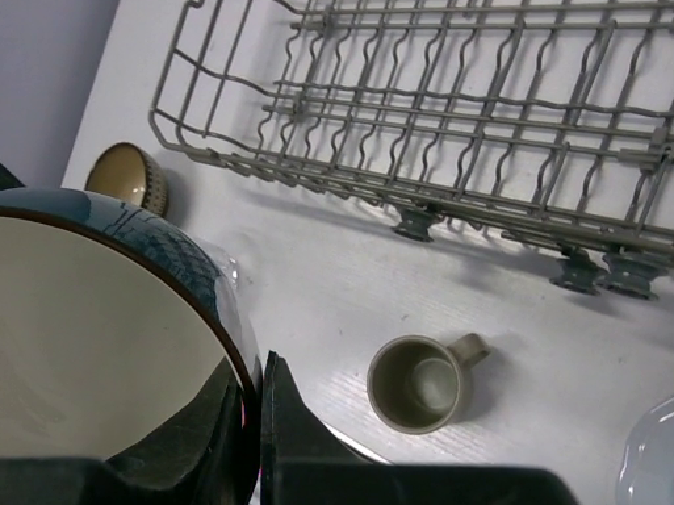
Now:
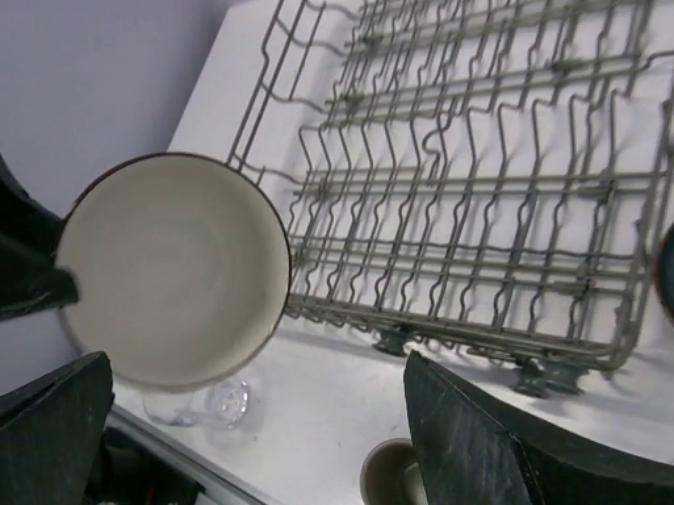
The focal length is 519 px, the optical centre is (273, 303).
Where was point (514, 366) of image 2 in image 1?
[559, 255]
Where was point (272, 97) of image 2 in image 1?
out of view
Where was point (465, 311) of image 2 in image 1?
[500, 183]
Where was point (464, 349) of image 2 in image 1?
[497, 232]
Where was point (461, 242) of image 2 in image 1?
[503, 94]
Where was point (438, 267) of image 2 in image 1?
[470, 127]
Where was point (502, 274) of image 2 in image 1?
[552, 137]
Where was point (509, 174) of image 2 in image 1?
[576, 0]
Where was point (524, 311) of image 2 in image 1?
[575, 185]
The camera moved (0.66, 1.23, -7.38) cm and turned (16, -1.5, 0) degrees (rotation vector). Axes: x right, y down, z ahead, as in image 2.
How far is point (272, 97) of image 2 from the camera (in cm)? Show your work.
In image 1: out of view, so can't triangulate
Depth: about 73.4 cm
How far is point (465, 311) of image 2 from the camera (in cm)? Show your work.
In image 1: (500, 183)
Lens distortion: small
Without the rotation = (500, 183) rotated by (-16, 1.5, 0) degrees = (511, 330)
Parallax in x = 511 - 465 = 46 px
Pixels from centre = 511 - 273 = 238 px
Depth = (focal length * move right - pixels from centre * move ahead) / parallax = (519 * 0.66 - 238 * (-7.38)) / 46 = (342.54 - (-1756.44)) / 46 = 2098.98 / 46 = 45.6 cm
